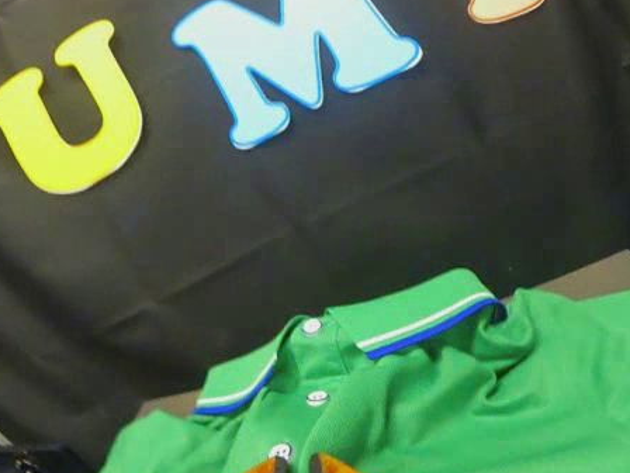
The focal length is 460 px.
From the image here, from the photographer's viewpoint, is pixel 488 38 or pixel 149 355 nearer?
pixel 488 38

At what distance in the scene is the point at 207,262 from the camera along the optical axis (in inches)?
31.48

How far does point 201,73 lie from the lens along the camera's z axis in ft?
2.396

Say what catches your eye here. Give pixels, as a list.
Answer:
- shirt [521, 432]

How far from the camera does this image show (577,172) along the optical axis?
72.2 centimetres

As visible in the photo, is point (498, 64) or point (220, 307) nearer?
point (498, 64)

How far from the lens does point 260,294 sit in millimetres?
809

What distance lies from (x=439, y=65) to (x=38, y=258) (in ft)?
2.707

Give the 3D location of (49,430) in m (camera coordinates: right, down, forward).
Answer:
(-0.587, 0.478, 0.809)

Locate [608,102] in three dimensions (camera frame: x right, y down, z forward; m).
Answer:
(0.526, -0.288, 0.677)

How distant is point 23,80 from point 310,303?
0.750 m

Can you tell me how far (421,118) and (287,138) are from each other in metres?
0.221

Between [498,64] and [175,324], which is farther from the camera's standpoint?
[175,324]

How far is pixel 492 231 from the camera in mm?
762

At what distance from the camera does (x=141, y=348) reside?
2.707 ft

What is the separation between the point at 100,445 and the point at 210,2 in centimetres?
104.6

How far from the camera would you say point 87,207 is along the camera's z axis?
0.781m

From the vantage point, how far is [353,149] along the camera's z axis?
29.04 inches
